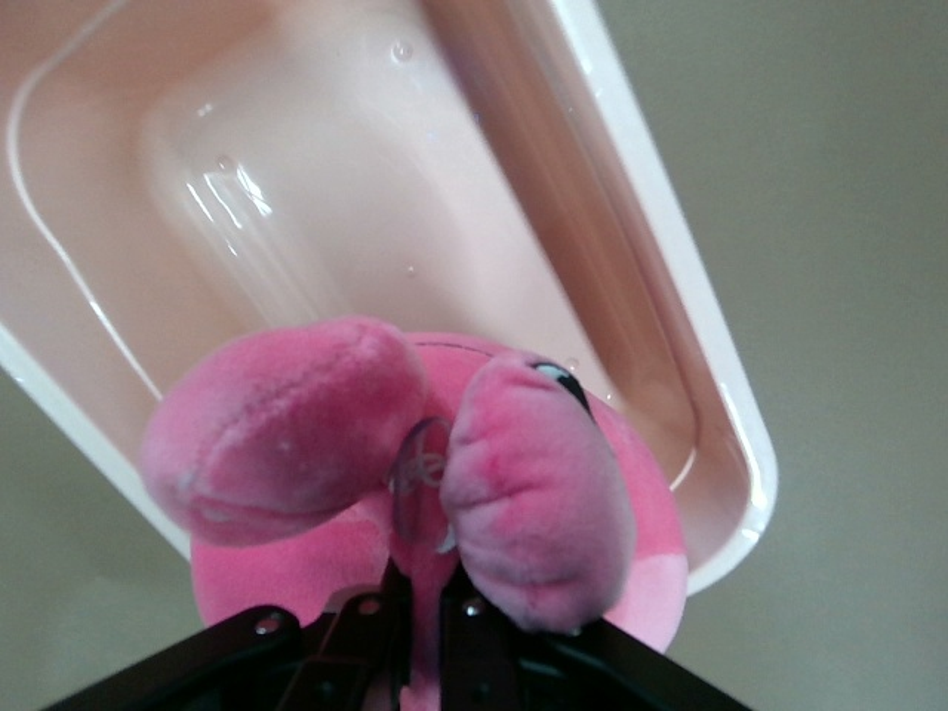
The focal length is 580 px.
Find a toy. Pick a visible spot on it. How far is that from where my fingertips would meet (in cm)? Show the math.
Where the fingertips would meet: at (439, 566), depth ≈ 16.4 cm
Toy: at (331, 448), depth ≈ 10.9 cm
Forward = object depth − fingertip depth = 10.9 − 16.4 = -5.5 cm
Right of the fingertips ≈ -1.7 cm
Down from the fingertips ≈ -4.3 cm
Straight-line distance = √(forward² + right² + down²) = √((-5.5)² + (-1.7)² + (-4.3)²) = 7.2 cm
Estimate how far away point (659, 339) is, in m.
0.332
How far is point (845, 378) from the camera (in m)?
0.380
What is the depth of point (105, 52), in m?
0.243
